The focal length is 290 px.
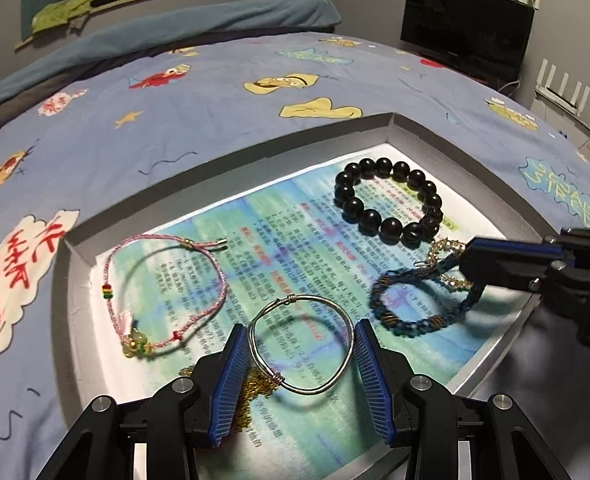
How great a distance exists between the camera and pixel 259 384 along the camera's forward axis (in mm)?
120

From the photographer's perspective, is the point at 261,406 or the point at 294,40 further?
the point at 294,40

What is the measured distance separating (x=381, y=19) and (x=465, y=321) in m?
1.948

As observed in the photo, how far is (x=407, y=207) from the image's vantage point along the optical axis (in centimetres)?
20.1

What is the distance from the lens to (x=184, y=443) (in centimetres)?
5.1

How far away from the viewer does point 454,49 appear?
1.055m

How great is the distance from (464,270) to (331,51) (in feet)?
2.260

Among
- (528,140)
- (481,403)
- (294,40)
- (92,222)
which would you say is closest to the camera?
(481,403)

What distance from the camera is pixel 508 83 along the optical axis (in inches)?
35.47

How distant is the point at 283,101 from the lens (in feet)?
1.123

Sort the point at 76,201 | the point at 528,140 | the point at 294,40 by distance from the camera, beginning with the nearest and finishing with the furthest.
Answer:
the point at 76,201 < the point at 528,140 < the point at 294,40

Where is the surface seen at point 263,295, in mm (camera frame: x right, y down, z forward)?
(-17, 30, 153)

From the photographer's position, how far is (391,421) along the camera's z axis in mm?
62

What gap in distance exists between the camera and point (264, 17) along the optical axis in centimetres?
79.3

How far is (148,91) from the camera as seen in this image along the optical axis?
0.419 meters

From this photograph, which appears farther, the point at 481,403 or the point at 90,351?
the point at 90,351

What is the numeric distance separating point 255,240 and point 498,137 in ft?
1.246

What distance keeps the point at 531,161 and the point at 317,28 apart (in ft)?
3.228

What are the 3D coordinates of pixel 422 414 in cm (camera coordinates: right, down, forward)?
(3.4, 4.6, 6.0)

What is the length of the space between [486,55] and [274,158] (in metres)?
1.436

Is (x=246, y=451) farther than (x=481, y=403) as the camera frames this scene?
Yes

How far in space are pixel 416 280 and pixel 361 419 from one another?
88 mm

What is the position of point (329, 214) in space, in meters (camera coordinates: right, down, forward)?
(0.023, -0.017, 0.195)
